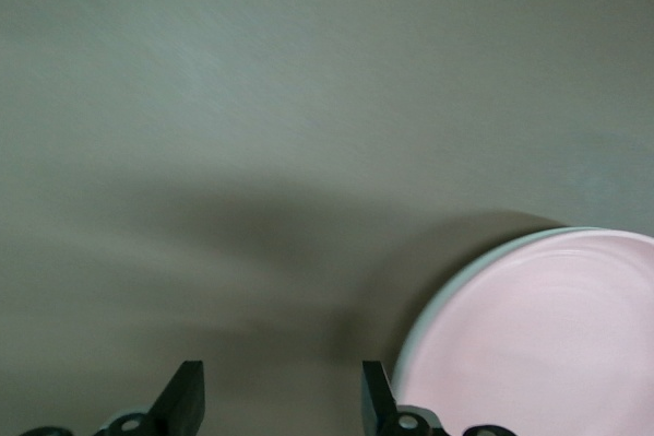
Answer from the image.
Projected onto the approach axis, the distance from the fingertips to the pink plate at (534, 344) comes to 83 mm.
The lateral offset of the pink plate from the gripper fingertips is 144 mm right.
